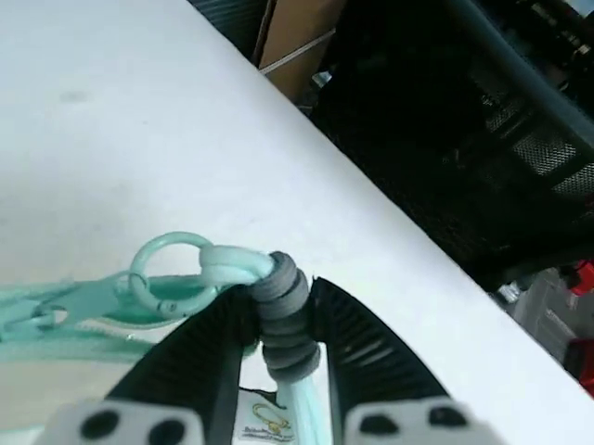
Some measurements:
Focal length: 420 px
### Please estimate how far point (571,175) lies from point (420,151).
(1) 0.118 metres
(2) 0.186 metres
2

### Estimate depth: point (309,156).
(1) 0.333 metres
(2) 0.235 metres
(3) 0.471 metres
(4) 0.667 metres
3

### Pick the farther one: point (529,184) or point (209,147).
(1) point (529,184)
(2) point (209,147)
1

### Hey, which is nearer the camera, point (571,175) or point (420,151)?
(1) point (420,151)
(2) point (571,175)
2

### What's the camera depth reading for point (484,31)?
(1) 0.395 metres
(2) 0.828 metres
1

